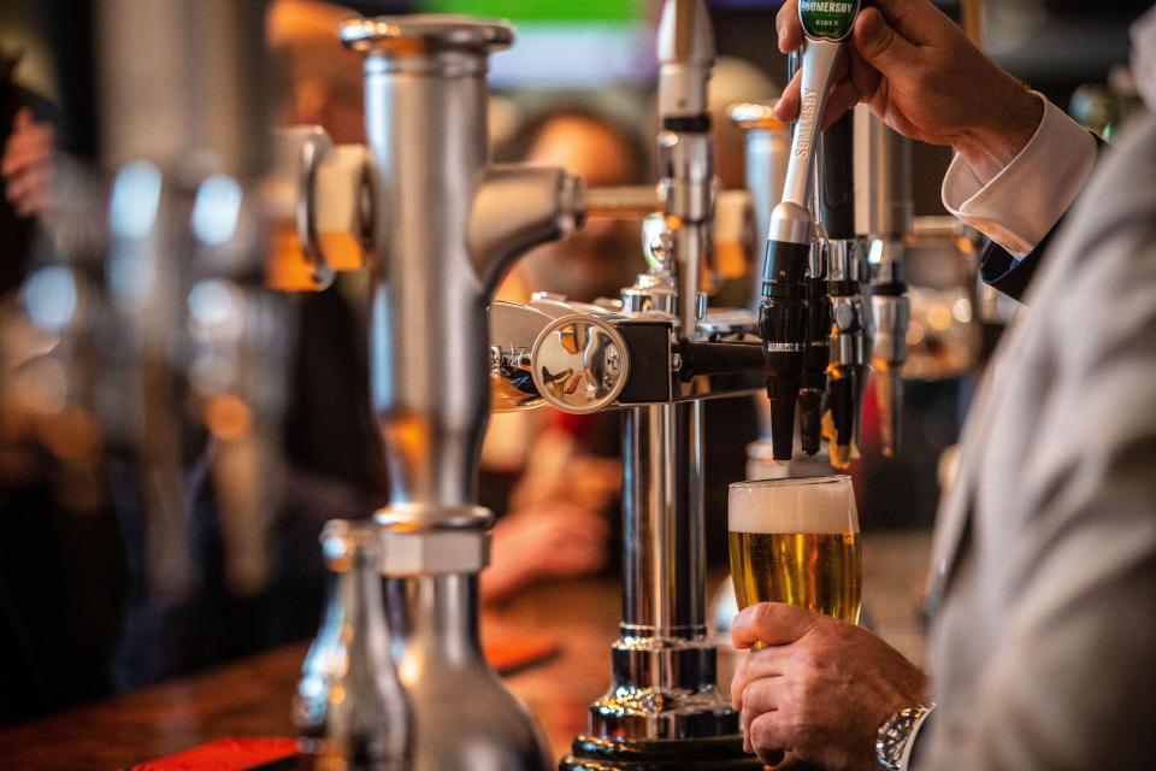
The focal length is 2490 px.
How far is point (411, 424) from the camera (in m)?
1.43
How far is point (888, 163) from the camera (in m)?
1.93
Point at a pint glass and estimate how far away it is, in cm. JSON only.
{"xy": [796, 545], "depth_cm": 166.7}
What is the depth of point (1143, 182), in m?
1.21
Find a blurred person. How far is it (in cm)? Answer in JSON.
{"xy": [550, 439], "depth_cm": 393.2}
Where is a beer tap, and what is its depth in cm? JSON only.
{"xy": [843, 292], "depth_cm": 172.4}
